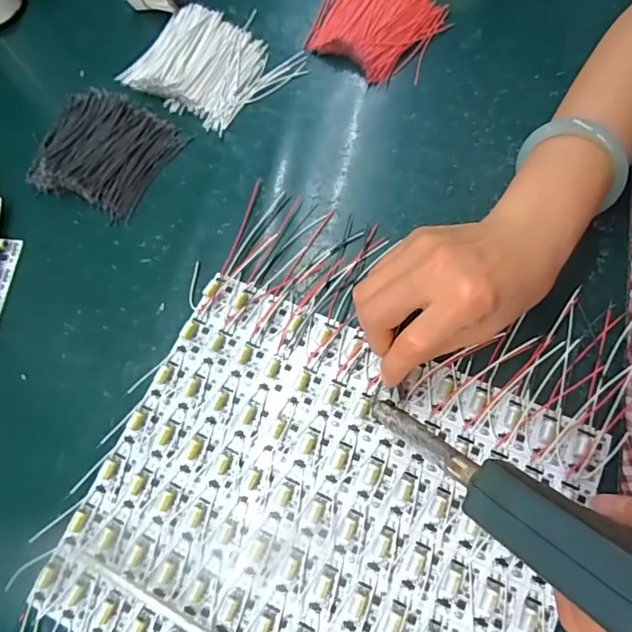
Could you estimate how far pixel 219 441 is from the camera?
1.000 feet

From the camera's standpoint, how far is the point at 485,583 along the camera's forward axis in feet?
0.842

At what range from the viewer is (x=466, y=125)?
0.367 m

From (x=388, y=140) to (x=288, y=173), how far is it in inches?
3.33

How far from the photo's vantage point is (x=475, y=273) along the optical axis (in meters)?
0.232

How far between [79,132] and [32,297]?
136 mm

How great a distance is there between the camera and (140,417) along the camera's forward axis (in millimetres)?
313

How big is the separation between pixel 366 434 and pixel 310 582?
9.4 cm

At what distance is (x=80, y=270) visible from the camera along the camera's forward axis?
1.204 feet

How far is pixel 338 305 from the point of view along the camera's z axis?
0.334 m

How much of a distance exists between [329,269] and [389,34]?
0.210 meters

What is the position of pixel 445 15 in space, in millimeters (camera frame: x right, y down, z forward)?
(111, -255, 401)

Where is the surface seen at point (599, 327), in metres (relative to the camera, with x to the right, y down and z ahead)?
(0.188, 0.008, 0.294)

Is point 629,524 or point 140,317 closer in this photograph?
point 629,524

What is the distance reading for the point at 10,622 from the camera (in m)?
0.283

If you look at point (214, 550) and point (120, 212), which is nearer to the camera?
point (214, 550)

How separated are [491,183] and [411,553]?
0.876ft

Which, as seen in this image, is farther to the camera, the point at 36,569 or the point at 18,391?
the point at 18,391

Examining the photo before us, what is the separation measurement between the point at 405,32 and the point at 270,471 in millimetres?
365

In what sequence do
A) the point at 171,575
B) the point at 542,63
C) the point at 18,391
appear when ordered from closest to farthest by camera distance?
1. the point at 171,575
2. the point at 18,391
3. the point at 542,63

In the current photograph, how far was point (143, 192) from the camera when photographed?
0.380 metres

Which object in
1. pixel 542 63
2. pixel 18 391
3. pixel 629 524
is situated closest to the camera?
pixel 629 524

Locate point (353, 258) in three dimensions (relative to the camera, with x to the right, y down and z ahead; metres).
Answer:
(0.028, -0.041, 0.343)
